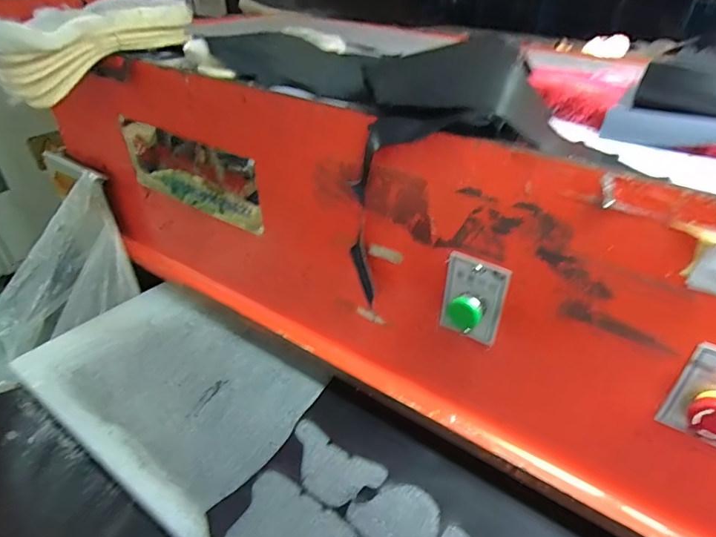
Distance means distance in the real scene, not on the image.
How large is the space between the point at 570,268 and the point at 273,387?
45.1 cm

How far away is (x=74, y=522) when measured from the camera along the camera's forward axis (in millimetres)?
509

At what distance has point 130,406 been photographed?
0.62 meters

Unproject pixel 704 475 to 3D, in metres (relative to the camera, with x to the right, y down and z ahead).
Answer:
(0.308, 0.183, 0.371)

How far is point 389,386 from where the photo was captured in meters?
0.56

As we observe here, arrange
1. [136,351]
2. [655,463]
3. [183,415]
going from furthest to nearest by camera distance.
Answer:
[136,351] → [183,415] → [655,463]

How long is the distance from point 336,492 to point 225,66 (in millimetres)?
510

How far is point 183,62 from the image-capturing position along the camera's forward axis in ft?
2.11

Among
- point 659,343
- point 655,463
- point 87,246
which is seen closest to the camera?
point 659,343

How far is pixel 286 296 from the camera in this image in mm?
678

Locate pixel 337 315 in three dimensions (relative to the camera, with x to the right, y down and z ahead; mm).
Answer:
(-26, 63, 590)

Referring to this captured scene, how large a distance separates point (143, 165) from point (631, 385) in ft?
2.38

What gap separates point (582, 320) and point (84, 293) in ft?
2.48

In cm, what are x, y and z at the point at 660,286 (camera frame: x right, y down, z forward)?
(23.0, 1.4, 32.7)

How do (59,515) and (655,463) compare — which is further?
(59,515)

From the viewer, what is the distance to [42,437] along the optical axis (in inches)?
23.87

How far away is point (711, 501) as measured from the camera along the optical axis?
1.222 ft

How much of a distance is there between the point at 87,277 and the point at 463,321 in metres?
0.65

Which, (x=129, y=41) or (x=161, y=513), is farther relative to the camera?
(x=129, y=41)

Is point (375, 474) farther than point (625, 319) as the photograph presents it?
Yes

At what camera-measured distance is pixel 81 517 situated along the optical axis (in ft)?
1.69

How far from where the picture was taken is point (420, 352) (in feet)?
1.77

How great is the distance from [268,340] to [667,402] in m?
0.54
